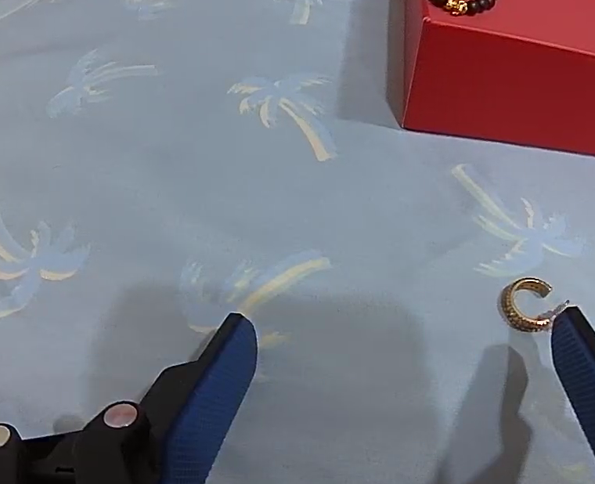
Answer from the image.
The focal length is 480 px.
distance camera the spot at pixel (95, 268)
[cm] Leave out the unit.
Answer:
14.3
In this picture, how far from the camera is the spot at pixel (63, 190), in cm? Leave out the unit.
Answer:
16.0
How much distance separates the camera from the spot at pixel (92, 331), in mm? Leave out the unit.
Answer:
131
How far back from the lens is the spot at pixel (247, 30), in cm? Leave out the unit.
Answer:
21.5
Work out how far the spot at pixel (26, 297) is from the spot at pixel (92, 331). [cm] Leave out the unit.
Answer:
2.9
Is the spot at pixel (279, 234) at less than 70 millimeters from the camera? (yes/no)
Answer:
no
